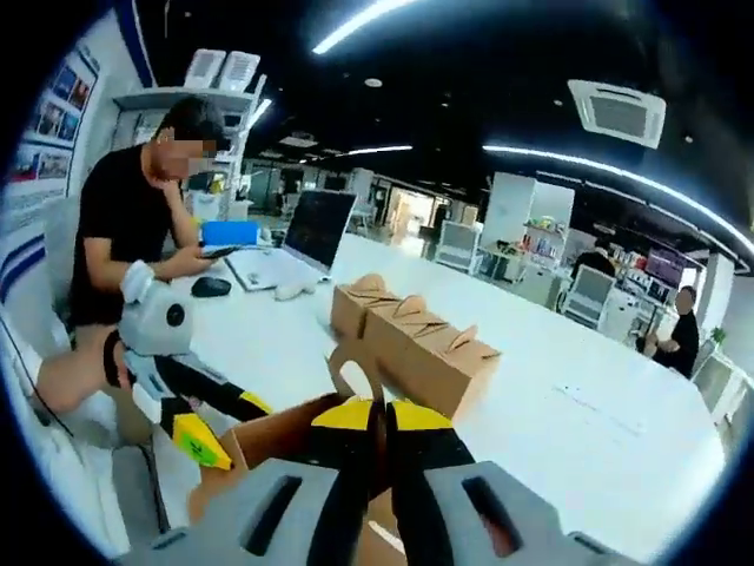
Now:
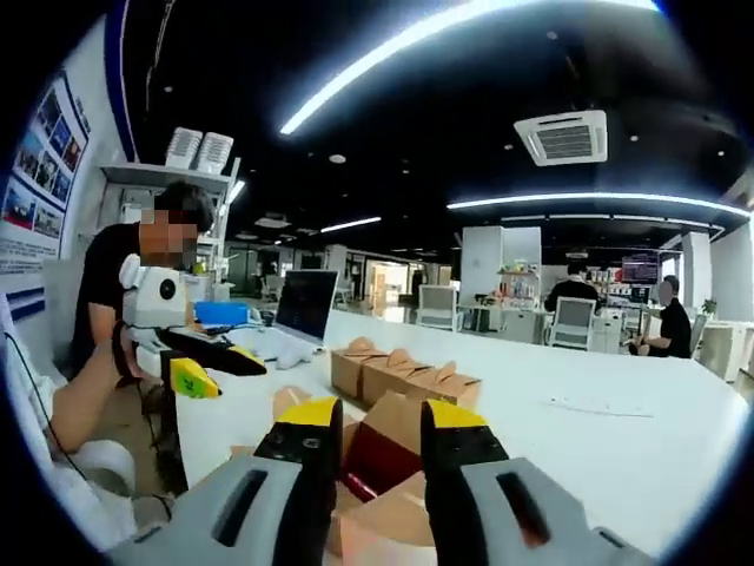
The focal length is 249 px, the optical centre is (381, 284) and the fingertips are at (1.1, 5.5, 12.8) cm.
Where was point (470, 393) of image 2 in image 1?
[487, 369]
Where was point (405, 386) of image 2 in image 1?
[411, 344]
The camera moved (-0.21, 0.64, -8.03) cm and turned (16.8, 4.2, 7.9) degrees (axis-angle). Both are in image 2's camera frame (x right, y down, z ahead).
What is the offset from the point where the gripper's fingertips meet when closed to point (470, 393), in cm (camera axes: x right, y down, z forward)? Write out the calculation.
In image 1: (487, 369)
Lens distortion: too large to triangulate
Estimated depth ≈ 33.4 cm
Right of the camera ≈ 13.5 cm
Down from the camera ≈ 16.4 cm
Offset = (right, down, depth) - fingertips = (13.5, 16.4, 33.4) - (1.1, 5.5, 12.8) = (12.4, 10.9, 20.6) cm
Between the fingers? no
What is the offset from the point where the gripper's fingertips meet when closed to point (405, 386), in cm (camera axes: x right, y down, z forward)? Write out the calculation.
In image 1: (411, 344)
Lens distortion: too large to triangulate
Estimated depth ≈ 36.7 cm
Right of the camera ≈ 3.8 cm
Down from the camera ≈ 16.0 cm
Offset = (right, down, depth) - fingertips = (3.8, 16.0, 36.7) - (1.1, 5.5, 12.8) = (2.7, 10.5, 23.9) cm
Between the fingers? no
